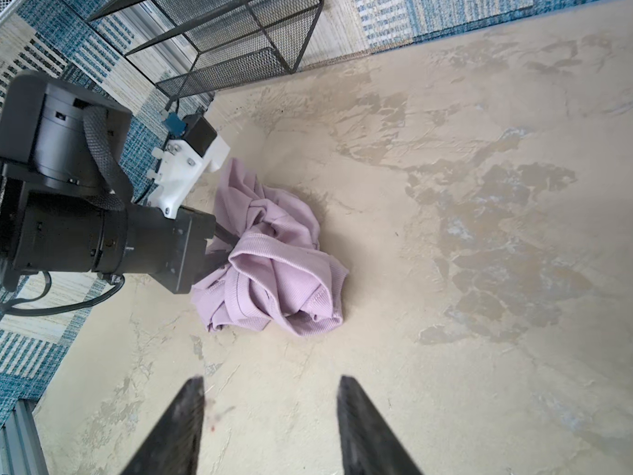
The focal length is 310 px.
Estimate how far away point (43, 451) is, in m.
0.485
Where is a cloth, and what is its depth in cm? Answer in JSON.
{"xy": [274, 268], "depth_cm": 29.5}
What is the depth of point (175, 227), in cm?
27.2
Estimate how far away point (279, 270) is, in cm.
29.4
